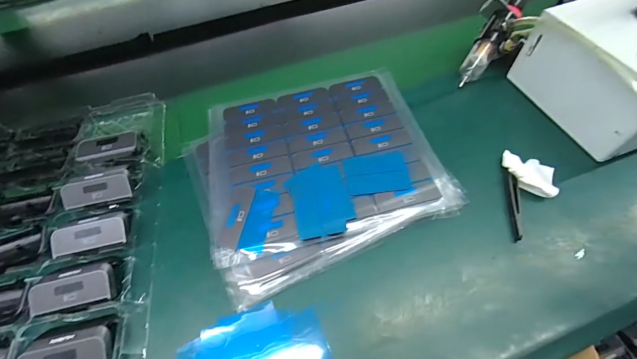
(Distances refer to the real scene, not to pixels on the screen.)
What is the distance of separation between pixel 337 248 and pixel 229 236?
0.369 feet

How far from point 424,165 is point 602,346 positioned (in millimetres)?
495

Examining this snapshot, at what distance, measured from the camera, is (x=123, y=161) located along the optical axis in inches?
15.18

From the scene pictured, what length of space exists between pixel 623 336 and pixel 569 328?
1.311 ft

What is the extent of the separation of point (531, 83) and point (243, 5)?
0.725m

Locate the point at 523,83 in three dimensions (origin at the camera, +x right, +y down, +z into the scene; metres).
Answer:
(0.291, -0.137, 0.442)

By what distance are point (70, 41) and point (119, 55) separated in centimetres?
24.3

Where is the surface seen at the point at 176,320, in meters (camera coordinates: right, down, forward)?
(-0.138, 0.137, 0.302)

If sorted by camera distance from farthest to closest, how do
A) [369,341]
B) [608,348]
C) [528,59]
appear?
1. [608,348]
2. [528,59]
3. [369,341]

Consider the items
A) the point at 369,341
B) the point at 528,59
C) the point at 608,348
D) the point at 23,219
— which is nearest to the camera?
the point at 369,341

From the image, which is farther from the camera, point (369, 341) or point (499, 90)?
point (499, 90)

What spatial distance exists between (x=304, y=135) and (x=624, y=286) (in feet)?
1.189

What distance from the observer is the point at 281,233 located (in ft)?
1.061

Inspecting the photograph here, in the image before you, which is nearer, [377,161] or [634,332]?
[377,161]

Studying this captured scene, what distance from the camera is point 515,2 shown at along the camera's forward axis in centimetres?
44.7

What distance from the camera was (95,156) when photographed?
389 mm

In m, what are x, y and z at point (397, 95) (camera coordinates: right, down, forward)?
(0.110, -0.116, 0.430)

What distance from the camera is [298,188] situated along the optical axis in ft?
1.142

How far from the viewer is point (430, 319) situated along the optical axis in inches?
11.62

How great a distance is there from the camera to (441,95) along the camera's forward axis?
46.1 centimetres

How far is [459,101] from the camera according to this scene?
45.1 cm

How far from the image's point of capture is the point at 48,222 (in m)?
0.354
